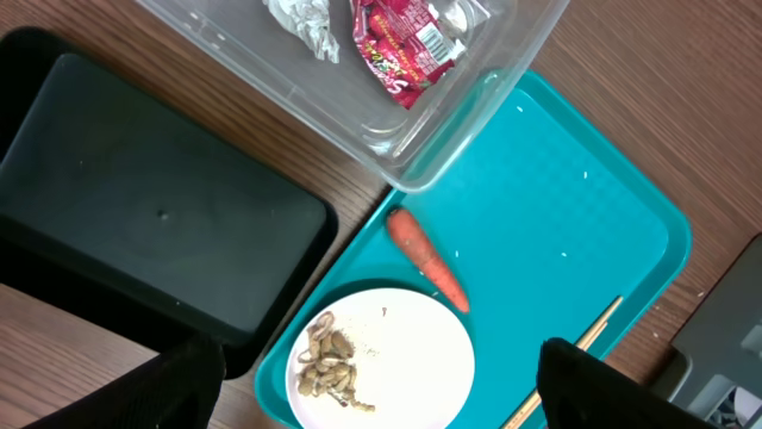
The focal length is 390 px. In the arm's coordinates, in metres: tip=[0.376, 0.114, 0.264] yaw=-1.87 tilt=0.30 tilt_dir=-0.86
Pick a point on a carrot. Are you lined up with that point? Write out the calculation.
Carrot: at (406, 231)
Going straight down, the gripper lands at: (334, 193)
Error right in the image ~ 0.061 m
Error up in the image ~ -0.030 m
Image right, in the arm's axes = (cos(yaw), sin(yaw)) = (cos(-1.87), sin(-1.87)) = (-0.295, -0.956)
Image up, in the arm's axes = (-sin(yaw), cos(yaw)) = (0.956, -0.295)
Move = error right * image right + error up * image up = 0.061 * (-0.295, -0.956) + (-0.030) * (0.956, -0.295) = (-0.047, -0.049) m
Target = tip + move = (0.376, 0.114) + (-0.047, -0.049) = (0.329, 0.065) m
Distance to move = sqrt((-0.047)**2 + (-0.049)**2) = 0.068 m
Lined up (within 0.02 m)? 0.068 >= 0.02, so no
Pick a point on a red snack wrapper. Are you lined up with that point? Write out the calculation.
Red snack wrapper: at (403, 43)
Going straight down, the gripper lands at: (334, 193)
Error right in the image ~ 0.056 m
Error up in the image ~ 0.125 m
Image right, in the arm's axes = (cos(yaw), sin(yaw)) = (cos(-1.87), sin(-1.87)) = (-0.295, -0.956)
Image up, in the arm's axes = (-sin(yaw), cos(yaw)) = (0.956, -0.295)
Move = error right * image right + error up * image up = 0.056 * (-0.295, -0.956) + 0.125 * (0.956, -0.295) = (0.103, -0.090) m
Target = tip + move = (0.376, 0.114) + (0.103, -0.090) = (0.479, 0.024) m
Distance to move = sqrt(0.103**2 + (-0.090)**2) = 0.137 m
Lined up (within 0.02 m)? 0.137 >= 0.02, so no
